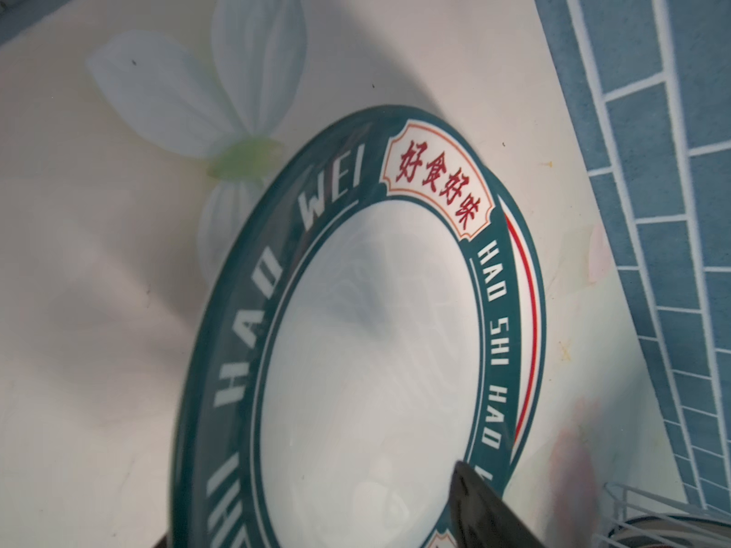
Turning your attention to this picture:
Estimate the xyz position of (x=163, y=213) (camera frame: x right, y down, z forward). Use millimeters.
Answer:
(-71, -19, 104)

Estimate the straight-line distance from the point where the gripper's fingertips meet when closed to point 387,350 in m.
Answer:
0.067

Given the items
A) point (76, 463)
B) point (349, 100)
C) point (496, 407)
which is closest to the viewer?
point (76, 463)

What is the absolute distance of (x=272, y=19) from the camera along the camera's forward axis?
0.413 ft

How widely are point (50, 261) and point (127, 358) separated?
0.035 m

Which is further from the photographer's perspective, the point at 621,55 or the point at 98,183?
the point at 621,55

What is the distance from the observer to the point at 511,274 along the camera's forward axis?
0.189m

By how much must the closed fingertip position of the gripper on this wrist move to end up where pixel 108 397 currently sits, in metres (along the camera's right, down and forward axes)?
(-0.079, -0.020, 0.005)

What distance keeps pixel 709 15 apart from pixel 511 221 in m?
0.176

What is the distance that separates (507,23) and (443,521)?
294 millimetres

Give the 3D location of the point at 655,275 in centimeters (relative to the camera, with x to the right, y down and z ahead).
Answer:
(30.9, 0.3, 35.3)

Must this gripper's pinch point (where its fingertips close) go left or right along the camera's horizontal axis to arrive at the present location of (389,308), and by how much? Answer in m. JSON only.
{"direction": "right", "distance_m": 0.018}

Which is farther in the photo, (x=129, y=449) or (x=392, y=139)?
(x=392, y=139)

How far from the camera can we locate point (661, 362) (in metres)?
0.434

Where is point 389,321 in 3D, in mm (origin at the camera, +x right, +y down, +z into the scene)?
(11, 23, 150)

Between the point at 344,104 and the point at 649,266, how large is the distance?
0.378m

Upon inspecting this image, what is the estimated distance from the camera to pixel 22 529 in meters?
0.081

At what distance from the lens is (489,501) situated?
0.074 metres

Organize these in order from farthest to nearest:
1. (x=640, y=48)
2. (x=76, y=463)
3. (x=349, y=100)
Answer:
(x=640, y=48), (x=349, y=100), (x=76, y=463)

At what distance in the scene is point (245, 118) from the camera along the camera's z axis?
12.0 cm

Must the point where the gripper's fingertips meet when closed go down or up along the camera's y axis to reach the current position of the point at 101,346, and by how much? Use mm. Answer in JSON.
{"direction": "up", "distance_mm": 36}

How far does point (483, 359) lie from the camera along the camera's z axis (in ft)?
0.629

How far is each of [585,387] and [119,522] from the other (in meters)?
0.365

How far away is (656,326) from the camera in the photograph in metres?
0.399

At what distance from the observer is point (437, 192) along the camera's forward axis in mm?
154

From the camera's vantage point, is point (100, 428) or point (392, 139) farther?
point (392, 139)

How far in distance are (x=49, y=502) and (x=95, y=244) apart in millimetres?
78
